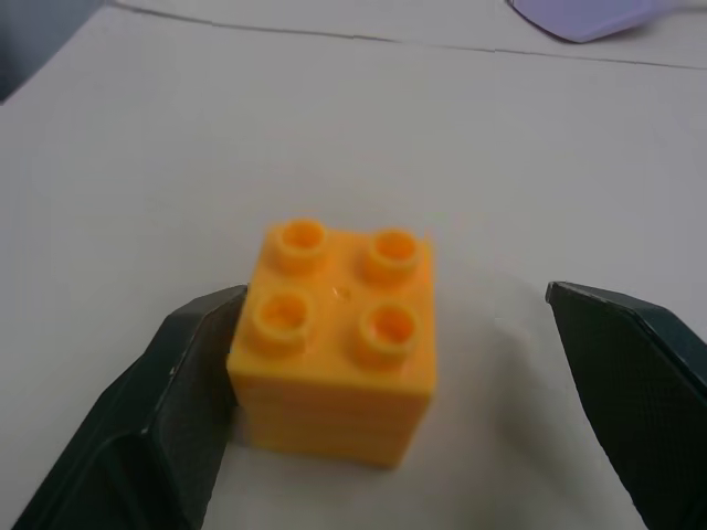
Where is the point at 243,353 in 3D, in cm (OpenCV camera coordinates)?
(-1.7, 1.3, 6.7)

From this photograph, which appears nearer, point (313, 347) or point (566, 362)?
point (313, 347)

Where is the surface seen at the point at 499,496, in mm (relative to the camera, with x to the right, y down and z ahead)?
(28, 44, 82)

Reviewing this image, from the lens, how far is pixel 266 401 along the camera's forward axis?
72mm

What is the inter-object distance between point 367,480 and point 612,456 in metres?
0.044

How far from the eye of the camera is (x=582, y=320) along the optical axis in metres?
0.084

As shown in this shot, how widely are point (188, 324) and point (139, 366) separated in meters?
0.011

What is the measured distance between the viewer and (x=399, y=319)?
7.1 cm

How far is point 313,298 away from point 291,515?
41 mm

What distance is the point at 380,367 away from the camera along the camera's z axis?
68mm

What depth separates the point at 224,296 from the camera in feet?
0.282

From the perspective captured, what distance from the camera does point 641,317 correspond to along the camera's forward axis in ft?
0.225

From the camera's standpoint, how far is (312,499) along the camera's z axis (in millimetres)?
82

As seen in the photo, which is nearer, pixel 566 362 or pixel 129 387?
pixel 129 387

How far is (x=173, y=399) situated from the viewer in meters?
0.061

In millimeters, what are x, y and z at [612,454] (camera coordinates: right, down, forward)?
(44, 32, 74)

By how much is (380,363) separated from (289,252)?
2.6 cm

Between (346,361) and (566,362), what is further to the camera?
(566,362)

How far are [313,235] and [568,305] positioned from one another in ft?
0.177

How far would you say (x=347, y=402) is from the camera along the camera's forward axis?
0.232ft
